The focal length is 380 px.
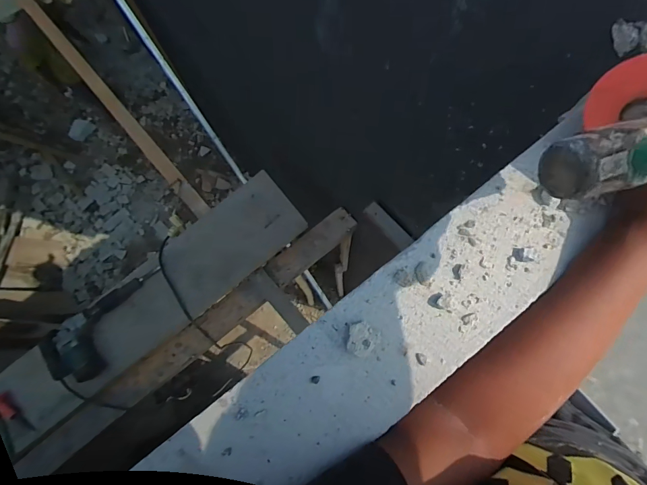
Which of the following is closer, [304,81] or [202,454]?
[202,454]

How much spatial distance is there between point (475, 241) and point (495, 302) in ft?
0.17

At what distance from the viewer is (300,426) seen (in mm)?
297

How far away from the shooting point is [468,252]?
0.33 meters

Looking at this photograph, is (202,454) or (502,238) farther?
(502,238)

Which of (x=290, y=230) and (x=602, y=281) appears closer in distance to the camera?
(x=602, y=281)

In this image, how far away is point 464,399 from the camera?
1.011ft

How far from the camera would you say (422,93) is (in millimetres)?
684

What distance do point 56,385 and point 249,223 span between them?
85.3 centimetres

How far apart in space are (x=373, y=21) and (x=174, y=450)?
2.286ft

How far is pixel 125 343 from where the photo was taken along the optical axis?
1361 mm

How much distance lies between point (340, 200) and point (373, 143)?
0.36m

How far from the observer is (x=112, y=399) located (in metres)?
1.35

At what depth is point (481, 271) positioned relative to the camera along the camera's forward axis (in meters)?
0.32

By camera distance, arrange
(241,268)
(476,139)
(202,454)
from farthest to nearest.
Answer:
(241,268) → (476,139) → (202,454)

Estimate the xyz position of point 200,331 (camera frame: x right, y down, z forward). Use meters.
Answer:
(-0.460, 0.332, 1.433)

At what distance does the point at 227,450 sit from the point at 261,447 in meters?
0.03

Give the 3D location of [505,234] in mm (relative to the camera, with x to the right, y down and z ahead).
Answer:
(157, -7, 329)

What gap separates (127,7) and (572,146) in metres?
2.71

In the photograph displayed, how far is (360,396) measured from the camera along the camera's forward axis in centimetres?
30.1

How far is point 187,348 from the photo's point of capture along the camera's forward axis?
1.43 meters

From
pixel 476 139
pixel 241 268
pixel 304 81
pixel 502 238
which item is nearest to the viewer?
pixel 502 238

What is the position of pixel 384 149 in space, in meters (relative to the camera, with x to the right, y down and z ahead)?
(0.197, -0.302, 1.237)
